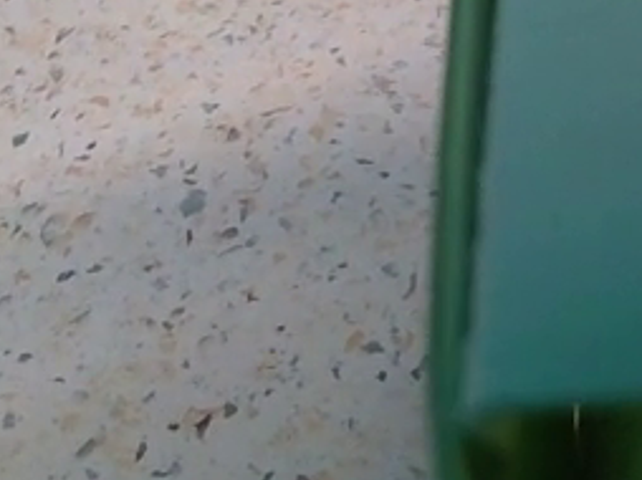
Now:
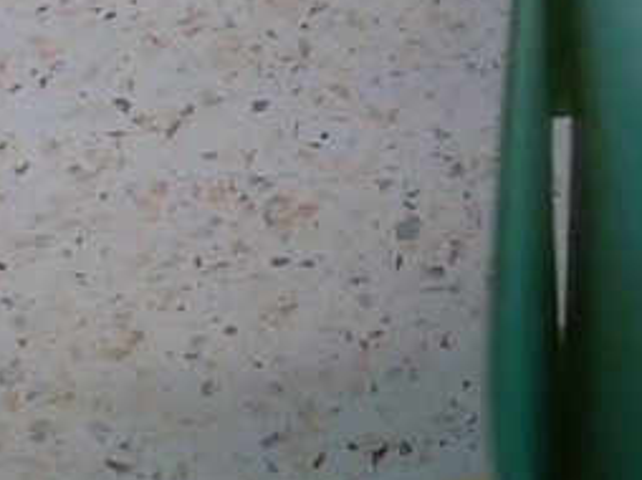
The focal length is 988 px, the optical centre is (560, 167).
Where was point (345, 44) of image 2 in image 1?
[97, 57]
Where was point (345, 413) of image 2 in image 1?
[160, 396]
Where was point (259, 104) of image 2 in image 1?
[18, 139]
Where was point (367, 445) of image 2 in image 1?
[189, 420]
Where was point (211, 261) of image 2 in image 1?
out of view
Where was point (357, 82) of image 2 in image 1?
[115, 87]
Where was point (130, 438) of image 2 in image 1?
out of view
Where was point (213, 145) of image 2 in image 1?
out of view
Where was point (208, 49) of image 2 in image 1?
out of view
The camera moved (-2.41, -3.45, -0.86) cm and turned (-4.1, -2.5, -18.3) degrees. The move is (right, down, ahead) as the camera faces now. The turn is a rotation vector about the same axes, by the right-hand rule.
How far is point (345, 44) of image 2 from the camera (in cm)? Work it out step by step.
Match in image 1: (97, 57)
Lens distortion: small
Without the rotation = (97, 57) rotated by (4.1, 2.5, 18.3) degrees = (210, -145)
Shift in y = -145 - 44 = -189 px
Pixels from centre = -145 - 167 = -312 px
Depth = (focal length * move down - pixels from centre * move ahead) / shift = (988 * (-3.45) - (-312) * (-0.86)) / (-189) = (-3408.6 - 268.32) / (-189) = -3676.92 / (-189) = 19.5 cm
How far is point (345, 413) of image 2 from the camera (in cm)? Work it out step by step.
Match in image 1: (160, 396)
Lens distortion: small
Without the rotation = (160, 396) rotated by (4.1, 2.5, 18.3) degrees = (173, 194)
Shift in y = 194 - 413 = -219 px
Pixels from centre = 194 - 167 = 27 px
Depth = (focal length * move down - pixels from centre * move ahead) / shift = (988 * (-3.45) - 27 * (-0.86)) / (-219) = (-3408.6 - (-23.22)) / (-219) = -3385.38 / (-219) = 15.5 cm
